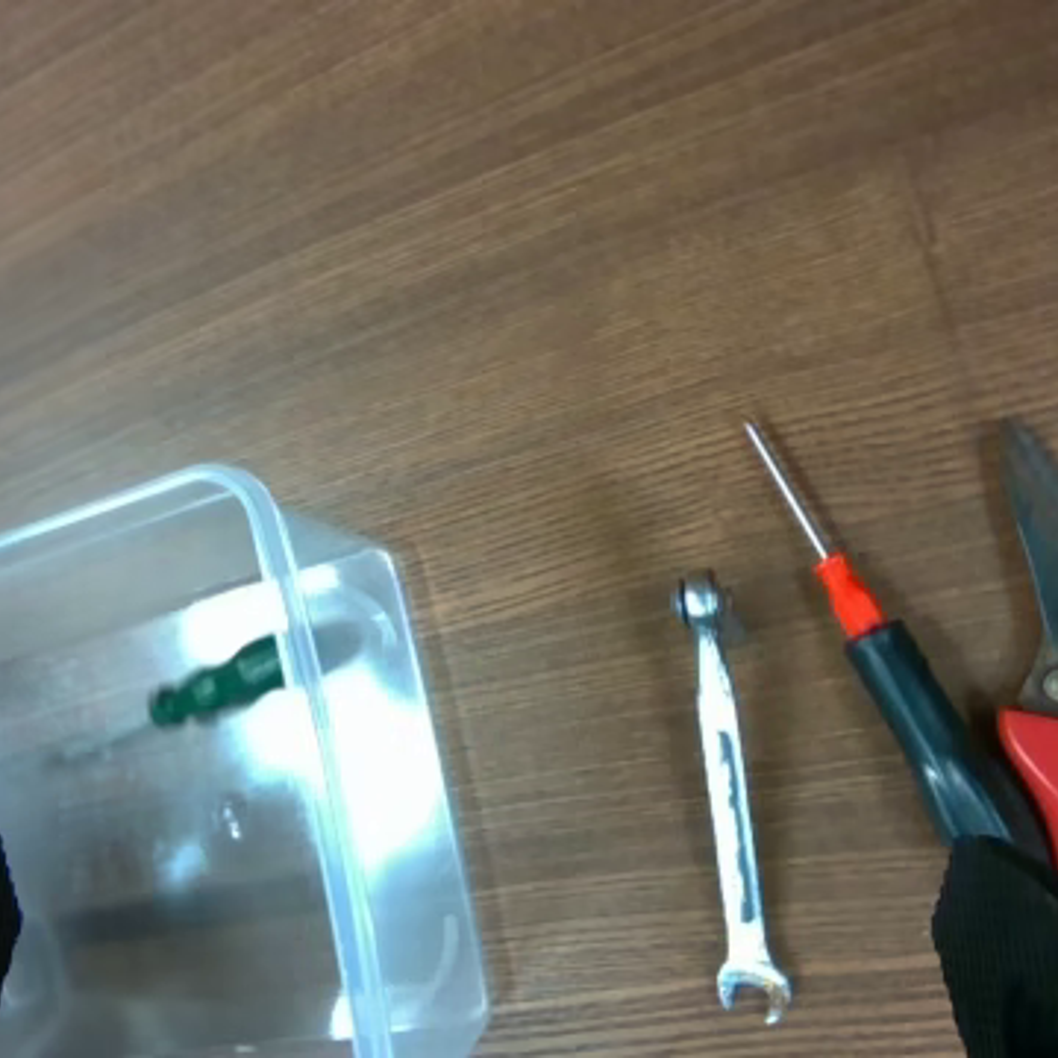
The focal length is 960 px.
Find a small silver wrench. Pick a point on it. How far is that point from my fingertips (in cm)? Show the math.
Where the fingertips would meet: at (471, 876), depth ≈ 9.5 cm
Small silver wrench: at (747, 968), depth ≈ 27.1 cm
Ahead = object depth − fingertip depth = 27.1 − 9.5 = 17.6 cm
Right of the fingertips ≈ 7.9 cm
Down from the fingertips ≈ 9.2 cm
Straight-line distance = √(ahead² + right² + down²) = √(17.6² + 7.9² + 9.2²) = 21.4 cm
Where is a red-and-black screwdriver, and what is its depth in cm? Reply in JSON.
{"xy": [974, 806], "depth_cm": 24.4}
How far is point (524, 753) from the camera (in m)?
0.307
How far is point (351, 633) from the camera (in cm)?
33.0
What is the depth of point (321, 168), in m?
0.361
